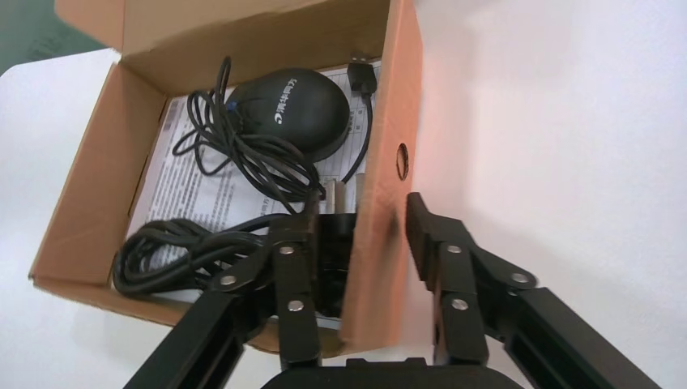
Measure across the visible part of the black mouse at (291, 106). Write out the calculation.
Real size ≈ 4.1 cm
Edges: (279, 136), (307, 70)
Size in pixels = √((307 − 279)² + (136 − 70)²) = 72 px
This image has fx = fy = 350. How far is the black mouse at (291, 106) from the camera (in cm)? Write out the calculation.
Depth = focal length × real size / size in pixels = 350 × 4.1 / 72 = 19.9 cm
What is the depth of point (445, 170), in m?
0.185
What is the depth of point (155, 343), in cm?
23.8
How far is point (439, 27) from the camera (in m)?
0.210
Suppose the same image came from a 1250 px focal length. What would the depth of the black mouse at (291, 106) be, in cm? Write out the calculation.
Depth = focal length × real size / size in pixels = 1250 × 4.1 / 72 = 71.2 cm
